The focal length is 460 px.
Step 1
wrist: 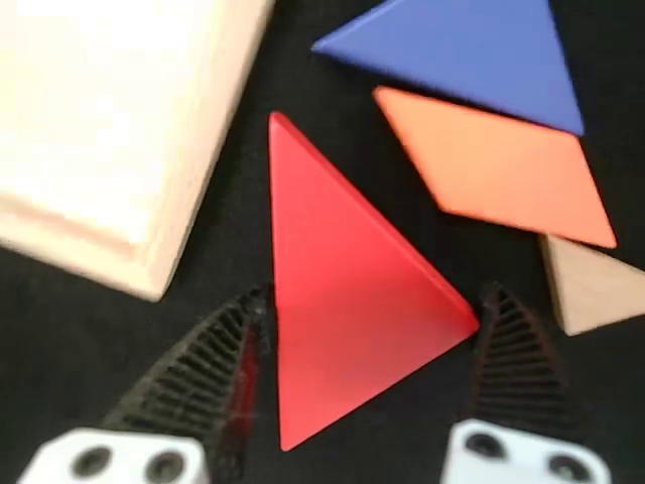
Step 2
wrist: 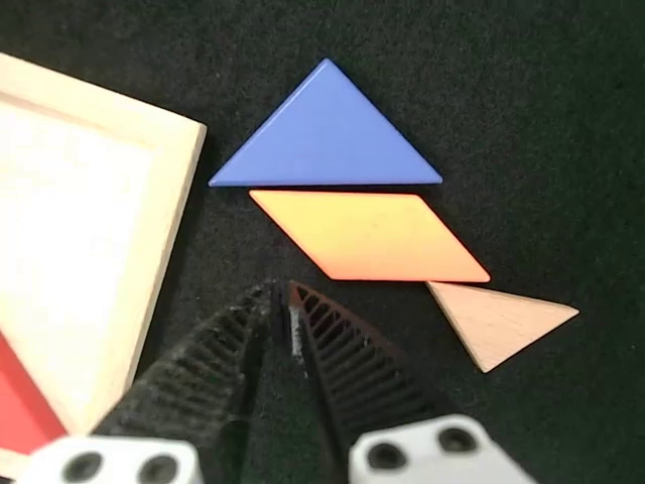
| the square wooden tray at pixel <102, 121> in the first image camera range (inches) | 5 |
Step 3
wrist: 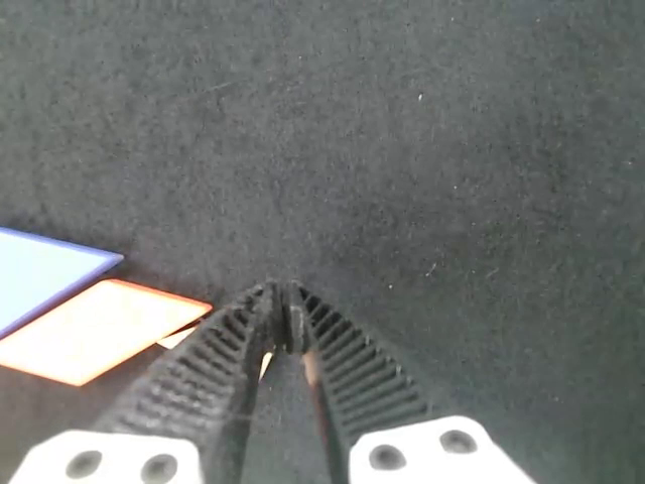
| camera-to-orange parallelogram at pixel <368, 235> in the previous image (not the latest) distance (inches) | 5 |
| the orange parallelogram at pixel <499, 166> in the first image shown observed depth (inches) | 5 |
